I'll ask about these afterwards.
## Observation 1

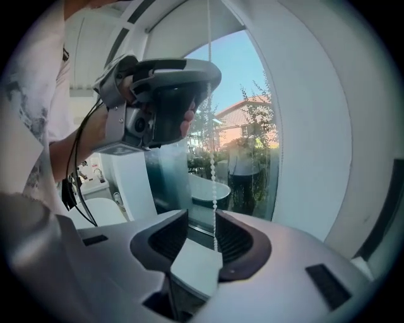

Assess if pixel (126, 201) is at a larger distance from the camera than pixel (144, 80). Yes.
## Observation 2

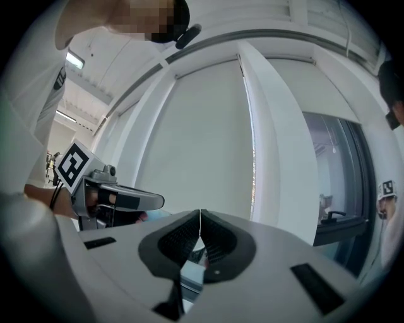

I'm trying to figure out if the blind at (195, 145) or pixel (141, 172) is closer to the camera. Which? blind at (195, 145)
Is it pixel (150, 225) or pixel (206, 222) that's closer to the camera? pixel (150, 225)
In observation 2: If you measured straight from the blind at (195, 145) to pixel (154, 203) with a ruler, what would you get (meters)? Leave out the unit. 0.432
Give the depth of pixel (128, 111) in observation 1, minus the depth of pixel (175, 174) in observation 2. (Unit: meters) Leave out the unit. -0.435
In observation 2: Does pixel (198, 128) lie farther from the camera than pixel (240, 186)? Yes.
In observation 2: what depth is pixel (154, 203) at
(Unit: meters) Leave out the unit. 0.144
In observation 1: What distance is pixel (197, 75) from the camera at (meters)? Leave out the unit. 0.090
